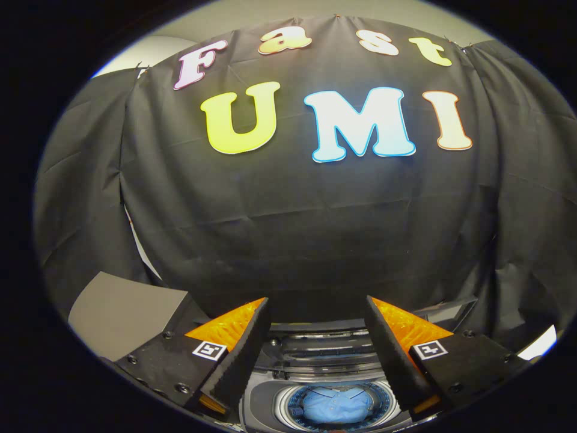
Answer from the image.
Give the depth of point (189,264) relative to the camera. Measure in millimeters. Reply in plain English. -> Looking through the camera, point (189,264) is about 764mm away.
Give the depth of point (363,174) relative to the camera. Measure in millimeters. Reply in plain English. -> Looking through the camera, point (363,174) is about 560mm away.
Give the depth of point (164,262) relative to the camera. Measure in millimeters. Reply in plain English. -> Looking through the camera, point (164,262) is about 752mm away.
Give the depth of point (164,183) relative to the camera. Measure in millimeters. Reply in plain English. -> Looking through the camera, point (164,183) is about 658mm away.
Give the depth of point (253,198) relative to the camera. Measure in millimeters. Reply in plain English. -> Looking through the camera, point (253,198) is about 667mm away.
